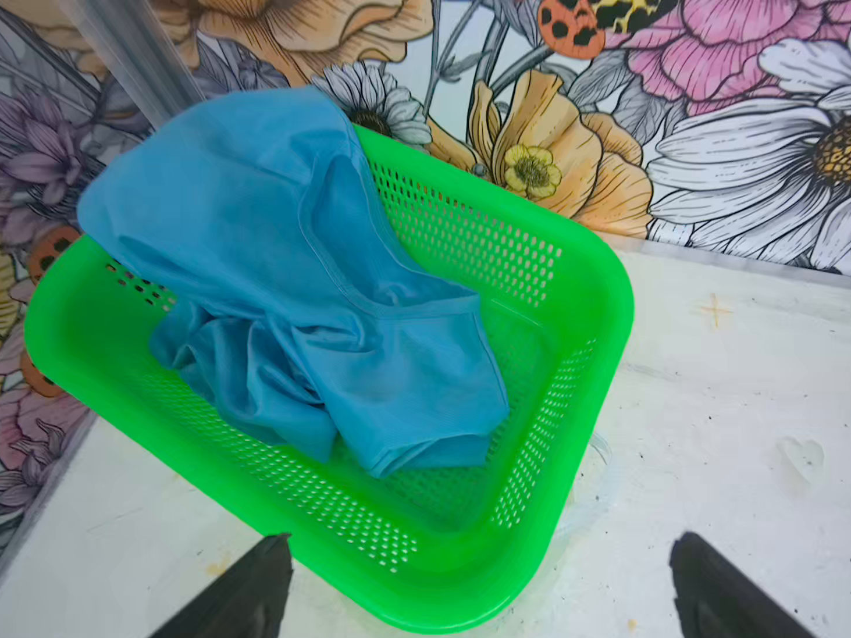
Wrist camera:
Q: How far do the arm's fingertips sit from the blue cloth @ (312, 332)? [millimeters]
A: 250
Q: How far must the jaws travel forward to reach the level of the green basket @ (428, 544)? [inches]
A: 5.0
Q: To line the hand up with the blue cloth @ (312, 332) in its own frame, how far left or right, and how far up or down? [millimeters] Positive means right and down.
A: (-127, 45)
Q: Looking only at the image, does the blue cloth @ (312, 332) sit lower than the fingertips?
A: no
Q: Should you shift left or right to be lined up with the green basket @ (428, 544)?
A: left
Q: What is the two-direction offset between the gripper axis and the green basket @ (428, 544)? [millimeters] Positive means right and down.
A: (-36, 160)
